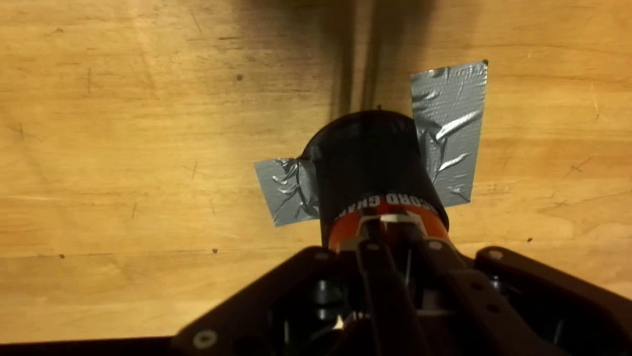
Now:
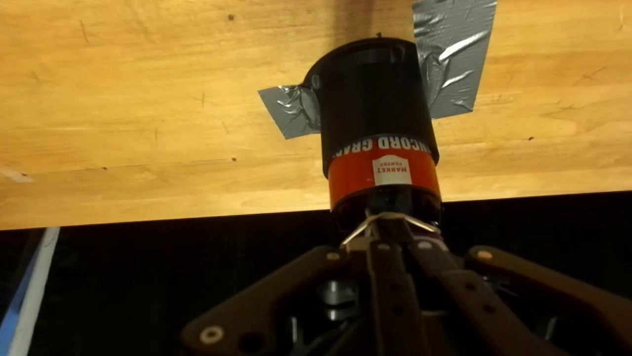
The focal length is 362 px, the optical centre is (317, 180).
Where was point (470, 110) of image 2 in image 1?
[467, 200]
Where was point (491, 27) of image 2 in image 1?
[482, 107]
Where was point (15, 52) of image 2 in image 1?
[9, 98]
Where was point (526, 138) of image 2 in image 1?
[524, 239]
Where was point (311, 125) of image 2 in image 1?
[305, 208]
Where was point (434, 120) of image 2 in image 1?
hidden
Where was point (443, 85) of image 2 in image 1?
[440, 167]
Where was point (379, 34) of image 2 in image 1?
[379, 107]
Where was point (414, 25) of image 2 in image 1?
[412, 100]
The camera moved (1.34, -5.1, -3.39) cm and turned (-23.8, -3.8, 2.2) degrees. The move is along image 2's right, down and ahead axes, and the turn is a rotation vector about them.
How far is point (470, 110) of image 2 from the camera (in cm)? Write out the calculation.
Same point in image 1: (467, 200)
Lens distortion: small
Corrected for the turn = (467, 200) rotated by (23.8, 3.8, -2.2) degrees = (506, 35)
Disparity in y = 35 - 110 = -75 px
Pixels from centre = 35 - 180 = -145 px
Depth = (focal length × move down - pixels from centre × move ahead) / disparity = (362 × (-5.1) - (-145) × (-3.39)) / (-75) = (-1846.2 - 491.55) / (-75) = -2337.75 / (-75) = 31.2 cm
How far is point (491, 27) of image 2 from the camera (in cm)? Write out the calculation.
Same point in image 1: (482, 107)
Lens distortion: small
Corrected for the turn = (482, 107) rotated by (23.8, 3.8, -2.2) degrees = (544, -92)
Disparity in y = -92 - 27 = -119 px
Pixels from centre = -92 - 180 = -272 px
Depth = (focal length × move down - pixels from centre × move ahead) / disparity = (362 × (-5.1) - (-272) × (-3.39)) / (-119) = (-1846.2 - 922.08) / (-119) = -2768.28 / (-119) = 23.3 cm
